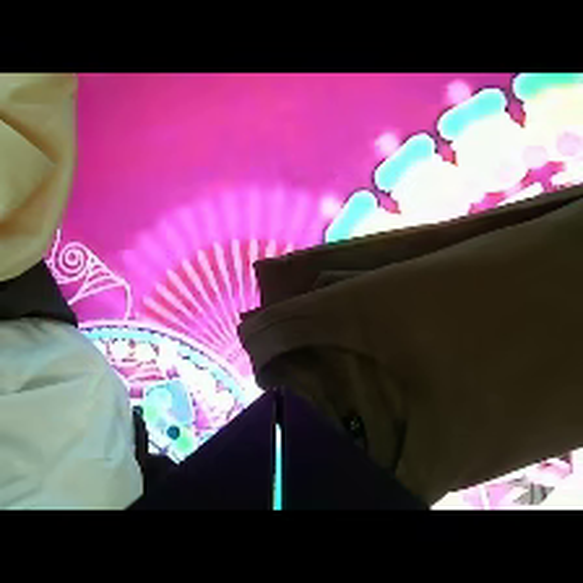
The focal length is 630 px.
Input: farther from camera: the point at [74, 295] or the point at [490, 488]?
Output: the point at [74, 295]
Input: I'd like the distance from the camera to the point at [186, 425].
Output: approx. 0.531 metres
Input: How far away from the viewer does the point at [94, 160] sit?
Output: approx. 0.529 metres
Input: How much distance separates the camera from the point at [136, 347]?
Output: approx. 0.537 metres
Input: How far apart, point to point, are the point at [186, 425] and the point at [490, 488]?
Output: approx. 0.248 metres
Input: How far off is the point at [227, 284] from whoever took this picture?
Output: approx. 0.517 metres
